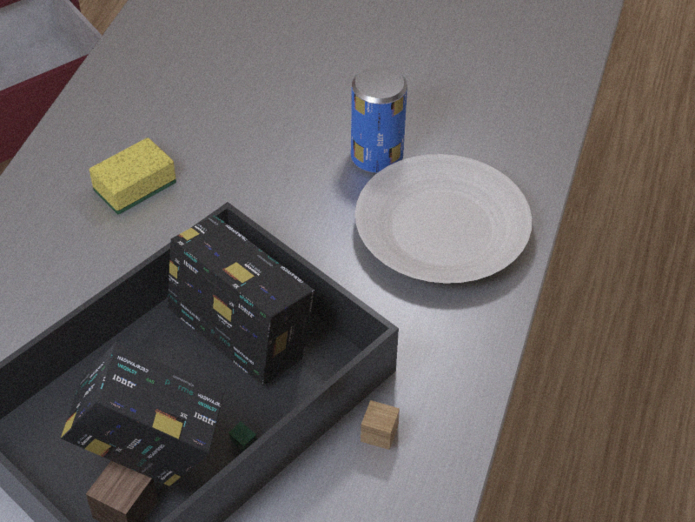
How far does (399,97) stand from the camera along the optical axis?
1.426m

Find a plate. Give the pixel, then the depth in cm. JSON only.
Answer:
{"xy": [443, 218], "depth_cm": 145.5}

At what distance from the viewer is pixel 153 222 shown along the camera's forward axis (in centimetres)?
145.3

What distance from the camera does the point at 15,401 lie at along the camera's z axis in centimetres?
126.6

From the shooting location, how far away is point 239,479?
3.828 feet

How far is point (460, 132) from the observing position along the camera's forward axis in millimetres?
1561

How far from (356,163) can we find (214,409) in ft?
1.540

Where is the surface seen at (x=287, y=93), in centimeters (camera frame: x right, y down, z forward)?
(-8.0, -22.1, 160.8)

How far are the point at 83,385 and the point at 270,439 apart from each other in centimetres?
18.5

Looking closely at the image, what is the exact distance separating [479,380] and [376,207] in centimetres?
26.5

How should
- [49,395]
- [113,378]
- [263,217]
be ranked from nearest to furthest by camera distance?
[113,378], [49,395], [263,217]

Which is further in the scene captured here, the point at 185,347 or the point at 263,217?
the point at 263,217

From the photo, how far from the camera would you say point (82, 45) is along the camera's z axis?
2309 mm

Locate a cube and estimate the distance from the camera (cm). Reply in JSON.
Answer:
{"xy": [122, 495], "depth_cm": 115.4}

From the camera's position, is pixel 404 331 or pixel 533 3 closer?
pixel 404 331

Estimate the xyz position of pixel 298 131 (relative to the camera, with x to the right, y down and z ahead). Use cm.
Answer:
(-6.3, -16.5, 155.9)

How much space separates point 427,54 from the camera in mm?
1663

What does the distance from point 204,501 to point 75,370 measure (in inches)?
10.08

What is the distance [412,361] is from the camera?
1.321 m
